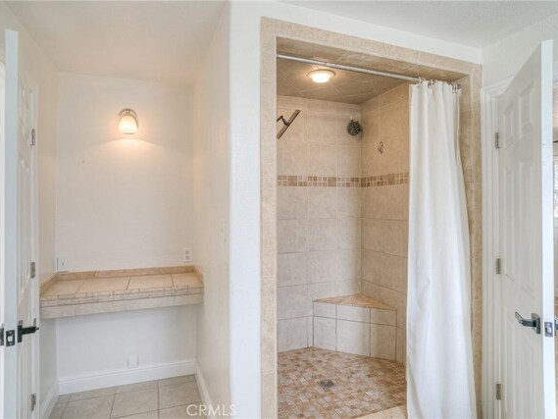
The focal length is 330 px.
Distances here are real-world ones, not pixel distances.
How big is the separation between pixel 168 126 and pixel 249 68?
4.86 feet

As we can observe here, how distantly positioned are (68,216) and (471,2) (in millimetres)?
2963

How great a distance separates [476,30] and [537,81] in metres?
0.73

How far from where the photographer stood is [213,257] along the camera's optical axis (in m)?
2.01

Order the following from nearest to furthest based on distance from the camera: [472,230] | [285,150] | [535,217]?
[535,217]
[472,230]
[285,150]

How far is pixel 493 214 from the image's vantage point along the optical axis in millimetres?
1940

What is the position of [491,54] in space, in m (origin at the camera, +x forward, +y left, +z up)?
(2.03, -1.32, 0.96)

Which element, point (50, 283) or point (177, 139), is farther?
point (177, 139)

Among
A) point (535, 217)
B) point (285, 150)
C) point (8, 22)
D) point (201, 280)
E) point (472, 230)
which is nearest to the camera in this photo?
point (535, 217)

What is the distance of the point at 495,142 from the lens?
1.93m

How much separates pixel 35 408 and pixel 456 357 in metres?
2.42

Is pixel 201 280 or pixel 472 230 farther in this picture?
pixel 201 280

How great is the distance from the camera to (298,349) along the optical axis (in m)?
3.08

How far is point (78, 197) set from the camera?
101 inches

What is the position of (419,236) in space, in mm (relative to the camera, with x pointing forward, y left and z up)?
(1979, -849, -166)

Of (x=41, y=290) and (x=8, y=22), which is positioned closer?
(x=8, y=22)

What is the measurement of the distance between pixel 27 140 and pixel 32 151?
119mm

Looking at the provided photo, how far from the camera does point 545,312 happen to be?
1298 millimetres

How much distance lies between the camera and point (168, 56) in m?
2.22

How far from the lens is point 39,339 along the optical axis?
2.02m

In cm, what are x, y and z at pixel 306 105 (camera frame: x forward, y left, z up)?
(315, -26, 100)

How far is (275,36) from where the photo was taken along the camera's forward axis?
1.60 m

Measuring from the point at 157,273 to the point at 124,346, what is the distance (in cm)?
62
